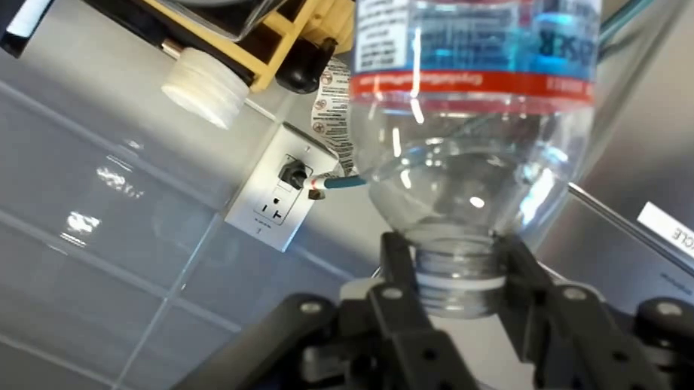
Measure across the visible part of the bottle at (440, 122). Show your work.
Real size ≈ 6.4 cm
Edge pixels: (349, 118), (589, 131)
Apparent size = √((589 − 349)² + (131 − 118)²) = 240 px
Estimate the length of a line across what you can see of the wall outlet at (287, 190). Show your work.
Real size ≈ 6.7 cm
Edge pixels: (253, 170), (311, 205)
Apparent size = √((311 − 253)² + (205 − 170)²) = 68 px
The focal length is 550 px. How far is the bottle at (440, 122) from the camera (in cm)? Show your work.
Depth = focal length × real size ÷ apparent size = 550 × 6.4 ÷ 240 = 14.7 cm
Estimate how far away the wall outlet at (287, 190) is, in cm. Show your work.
Depth = focal length × real size ÷ apparent size = 550 × 6.7 ÷ 68 = 54.2 cm
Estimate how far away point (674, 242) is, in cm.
32.3
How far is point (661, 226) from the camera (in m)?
0.320
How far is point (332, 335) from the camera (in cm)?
11.9
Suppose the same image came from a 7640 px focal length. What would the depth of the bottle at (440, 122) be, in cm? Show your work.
Depth = focal length × real size ÷ apparent size = 7640 × 6.4 ÷ 240 = 203.7 cm
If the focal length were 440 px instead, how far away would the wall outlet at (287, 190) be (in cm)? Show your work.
Depth = focal length × real size ÷ apparent size = 440 × 6.7 ÷ 68 = 43.4 cm
